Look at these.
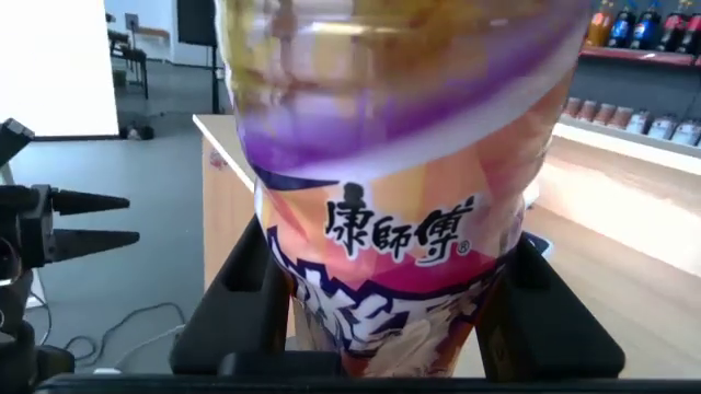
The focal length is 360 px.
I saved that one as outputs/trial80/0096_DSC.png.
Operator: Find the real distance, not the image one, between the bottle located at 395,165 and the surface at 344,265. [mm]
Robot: 23
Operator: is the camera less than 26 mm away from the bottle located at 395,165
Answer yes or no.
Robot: no
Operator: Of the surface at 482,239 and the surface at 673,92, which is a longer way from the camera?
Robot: surface at 673,92
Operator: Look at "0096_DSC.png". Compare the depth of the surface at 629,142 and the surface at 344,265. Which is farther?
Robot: surface at 629,142
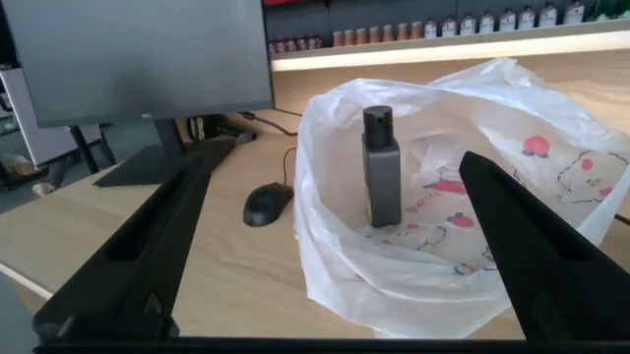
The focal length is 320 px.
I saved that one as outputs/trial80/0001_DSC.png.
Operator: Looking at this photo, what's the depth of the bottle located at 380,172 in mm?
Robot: 353
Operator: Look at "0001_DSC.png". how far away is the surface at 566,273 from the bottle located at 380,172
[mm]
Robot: 283
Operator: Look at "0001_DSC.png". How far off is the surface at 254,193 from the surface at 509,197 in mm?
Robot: 383
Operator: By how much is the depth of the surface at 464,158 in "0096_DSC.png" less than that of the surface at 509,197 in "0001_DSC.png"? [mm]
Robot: 31
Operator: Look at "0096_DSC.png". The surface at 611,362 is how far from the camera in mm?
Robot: 67
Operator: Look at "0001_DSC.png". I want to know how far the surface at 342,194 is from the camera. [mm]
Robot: 383
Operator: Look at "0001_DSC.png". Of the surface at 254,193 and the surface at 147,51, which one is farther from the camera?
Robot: surface at 147,51
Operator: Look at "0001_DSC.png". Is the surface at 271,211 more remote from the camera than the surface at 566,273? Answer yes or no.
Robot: yes
